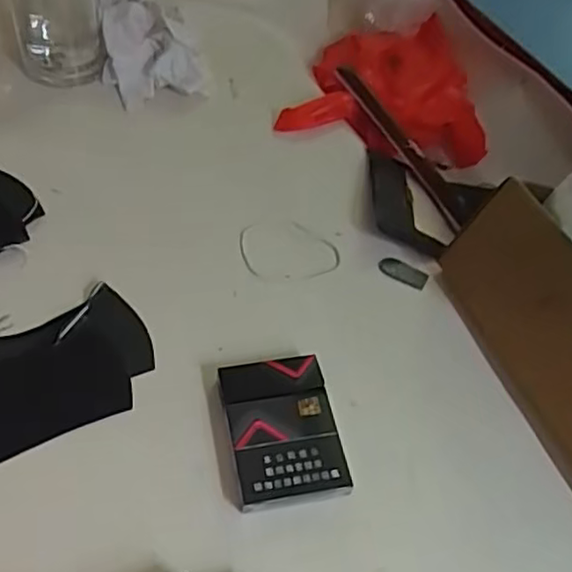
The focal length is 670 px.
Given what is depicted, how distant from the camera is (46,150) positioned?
1.763 feet

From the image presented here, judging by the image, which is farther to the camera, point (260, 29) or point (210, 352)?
point (260, 29)

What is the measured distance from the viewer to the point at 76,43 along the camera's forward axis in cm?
64.4

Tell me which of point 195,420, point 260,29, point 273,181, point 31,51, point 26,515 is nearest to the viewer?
point 26,515

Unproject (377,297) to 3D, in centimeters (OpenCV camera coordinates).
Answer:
(6.9, 0.8, 50.3)

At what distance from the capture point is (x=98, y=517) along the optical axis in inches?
14.61

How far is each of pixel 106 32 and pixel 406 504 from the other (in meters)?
0.480

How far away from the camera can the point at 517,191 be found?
0.451 metres

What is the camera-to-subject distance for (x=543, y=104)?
62.4cm

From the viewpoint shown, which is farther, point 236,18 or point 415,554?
point 236,18

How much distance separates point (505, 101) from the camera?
651 millimetres

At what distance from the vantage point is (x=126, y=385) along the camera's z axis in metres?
0.427

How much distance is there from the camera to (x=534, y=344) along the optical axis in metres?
0.446

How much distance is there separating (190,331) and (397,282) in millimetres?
165

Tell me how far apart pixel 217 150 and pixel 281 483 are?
1.024 ft

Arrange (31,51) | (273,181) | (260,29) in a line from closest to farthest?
(273,181) < (31,51) < (260,29)

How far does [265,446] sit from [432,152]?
383 mm

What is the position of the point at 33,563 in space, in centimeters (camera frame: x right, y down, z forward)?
(-13.7, 15.0, 35.6)

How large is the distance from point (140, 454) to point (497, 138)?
466 mm

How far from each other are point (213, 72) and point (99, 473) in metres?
0.400

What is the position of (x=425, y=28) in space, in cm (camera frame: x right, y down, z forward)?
(14.8, -27.3, 71.2)

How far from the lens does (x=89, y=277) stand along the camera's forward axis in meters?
0.472

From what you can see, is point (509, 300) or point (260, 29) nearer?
point (509, 300)
